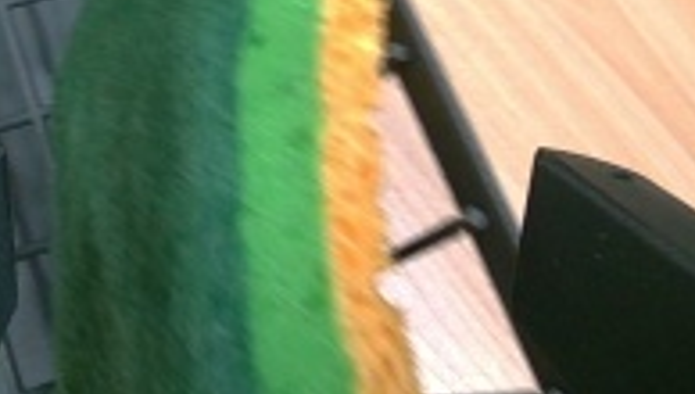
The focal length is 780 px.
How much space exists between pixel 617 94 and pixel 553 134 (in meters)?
0.03

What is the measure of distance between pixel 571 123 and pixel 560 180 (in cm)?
16.1

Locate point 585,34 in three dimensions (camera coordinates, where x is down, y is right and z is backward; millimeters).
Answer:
(-51, 72, -259)

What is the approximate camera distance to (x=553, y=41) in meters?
0.26

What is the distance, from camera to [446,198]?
0.753 feet

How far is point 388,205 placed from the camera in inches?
8.75

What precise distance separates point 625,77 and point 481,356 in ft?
0.33

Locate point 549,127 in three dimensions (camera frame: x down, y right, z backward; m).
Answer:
(-0.021, 0.058, -0.246)

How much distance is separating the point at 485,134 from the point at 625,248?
0.514ft

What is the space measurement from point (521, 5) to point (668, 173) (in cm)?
6.7

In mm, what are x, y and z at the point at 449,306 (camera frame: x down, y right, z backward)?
(29, 26, -221)

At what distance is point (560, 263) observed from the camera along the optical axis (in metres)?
0.09

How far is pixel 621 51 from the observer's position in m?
0.26

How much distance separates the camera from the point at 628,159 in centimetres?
25.1

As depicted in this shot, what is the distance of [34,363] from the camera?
165mm

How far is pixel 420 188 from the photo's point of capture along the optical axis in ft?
0.75

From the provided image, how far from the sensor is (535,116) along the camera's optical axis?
0.25m
